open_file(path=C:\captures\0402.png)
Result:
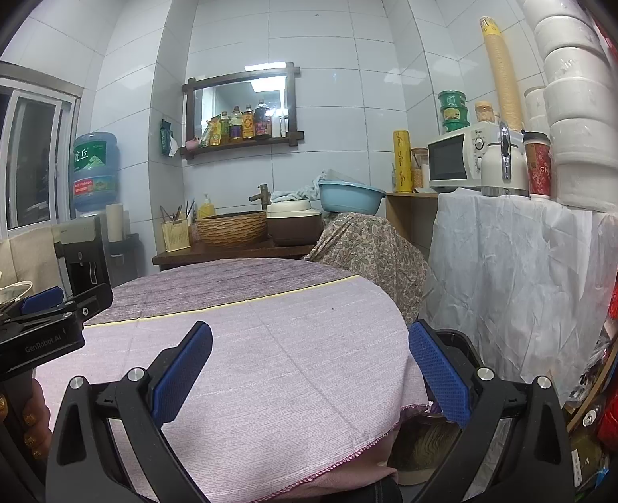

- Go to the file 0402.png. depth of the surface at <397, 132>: 120.2 cm
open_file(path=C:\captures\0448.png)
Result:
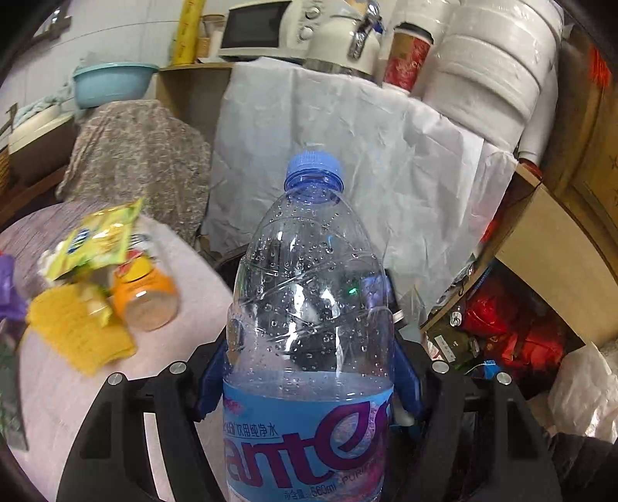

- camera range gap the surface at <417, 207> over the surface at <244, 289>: 32.6 cm
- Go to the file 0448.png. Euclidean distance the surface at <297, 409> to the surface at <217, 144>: 74.7 cm
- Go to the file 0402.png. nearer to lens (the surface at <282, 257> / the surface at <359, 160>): the surface at <282, 257>
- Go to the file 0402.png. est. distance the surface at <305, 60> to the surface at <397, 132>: 77.5 cm
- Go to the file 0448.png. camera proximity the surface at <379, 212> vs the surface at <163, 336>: the surface at <163, 336>
